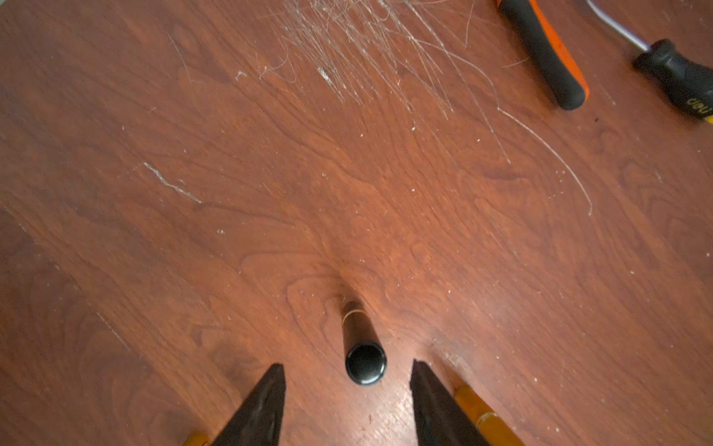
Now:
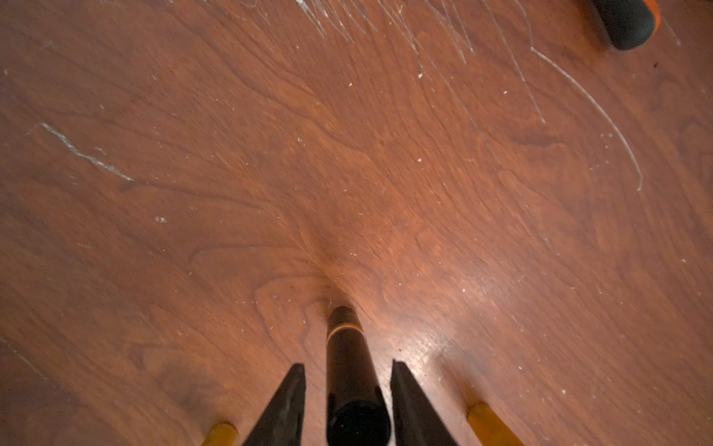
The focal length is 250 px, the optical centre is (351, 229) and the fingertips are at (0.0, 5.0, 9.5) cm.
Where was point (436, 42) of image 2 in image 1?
[425, 105]
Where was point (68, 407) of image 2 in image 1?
[144, 373]
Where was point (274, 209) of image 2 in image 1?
[304, 225]
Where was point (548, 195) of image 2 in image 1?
[515, 218]
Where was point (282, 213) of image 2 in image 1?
[309, 228]
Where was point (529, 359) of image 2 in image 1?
[505, 350]
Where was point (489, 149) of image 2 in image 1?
[467, 182]
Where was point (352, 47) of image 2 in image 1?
[363, 109]
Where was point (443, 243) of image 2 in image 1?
[432, 253]
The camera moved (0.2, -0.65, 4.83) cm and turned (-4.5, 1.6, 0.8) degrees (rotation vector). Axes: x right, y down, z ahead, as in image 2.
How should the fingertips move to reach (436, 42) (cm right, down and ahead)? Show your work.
In image 1: (425, 105)
Lens distortion: small
With the camera's turn undone = (425, 105) rotated by (4.5, -1.6, -0.8) degrees = (419, 80)
Parallax in y = 80 − 42 = 38 px
Pixels from centre = 80 − 229 = -149 px
Depth = (focal length × move down − pixels from centre × move ahead) ÷ parallax = (250 × (-0.65) − (-149) × 4.83) ÷ 38 = (-162.5 − (-719.67)) ÷ 38 = 557.17 ÷ 38 = 14.7 cm
Right of the camera ≈ 5.0 cm
Down from the camera ≈ -10.3 cm
Offset = (right, down, depth) − fingertips = (5.0, -10.3, 14.7) − (0.0, 5.0, 9.5) = (5.0, -15.3, 5.2) cm
Between the fingers? no
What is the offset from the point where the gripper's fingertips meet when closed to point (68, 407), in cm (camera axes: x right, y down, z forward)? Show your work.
In image 1: (144, 373)
Lens distortion: small
With the camera's turn undone = (144, 373) rotated by (4.5, -1.6, -0.8) degrees = (143, 354)
Parallax in x = 143 − 68 = 75 px
Pixels from centre = 143 − 351 = -208 px
Depth = (focal length × move right − pixels from centre × move ahead) ÷ parallax = (250 × 0.2 − (-208) × 4.83) ÷ 75 = (50 − (-1004.64)) ÷ 75 = 1054.64 ÷ 75 = 14.1 cm
Right of the camera ≈ -16.0 cm
Down from the camera ≈ 9.5 cm
Offset = (right, down, depth) − fingertips = (-16.0, 9.5, 14.1) − (0.0, 5.0, 9.5) = (-16.0, 4.5, 4.6) cm
Between the fingers? no
